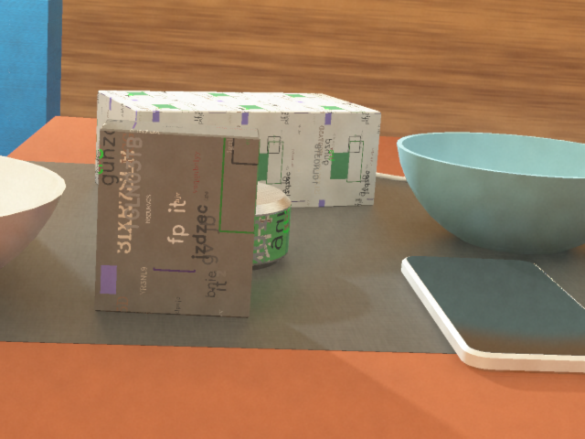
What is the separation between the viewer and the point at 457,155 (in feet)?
2.46

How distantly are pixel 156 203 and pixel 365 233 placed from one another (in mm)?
217

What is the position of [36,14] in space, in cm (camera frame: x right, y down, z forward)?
(-65.6, -52.5, 290.3)

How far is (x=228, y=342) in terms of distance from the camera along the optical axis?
481mm

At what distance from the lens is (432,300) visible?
0.54 metres

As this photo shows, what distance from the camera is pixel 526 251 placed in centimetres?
66.2

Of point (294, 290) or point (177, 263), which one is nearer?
point (177, 263)

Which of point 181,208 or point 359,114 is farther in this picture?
point 359,114

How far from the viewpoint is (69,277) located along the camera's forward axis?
1.831 feet

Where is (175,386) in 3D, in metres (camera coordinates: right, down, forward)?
(-0.044, 0.063, 0.430)

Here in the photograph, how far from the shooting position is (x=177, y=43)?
115.4 cm

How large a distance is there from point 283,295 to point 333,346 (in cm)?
7.2

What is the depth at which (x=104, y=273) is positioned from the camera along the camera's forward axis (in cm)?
50.5

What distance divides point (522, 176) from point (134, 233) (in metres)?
0.23

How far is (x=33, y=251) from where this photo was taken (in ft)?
1.97

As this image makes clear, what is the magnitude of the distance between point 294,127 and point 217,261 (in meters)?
0.24

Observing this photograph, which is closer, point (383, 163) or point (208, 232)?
point (208, 232)
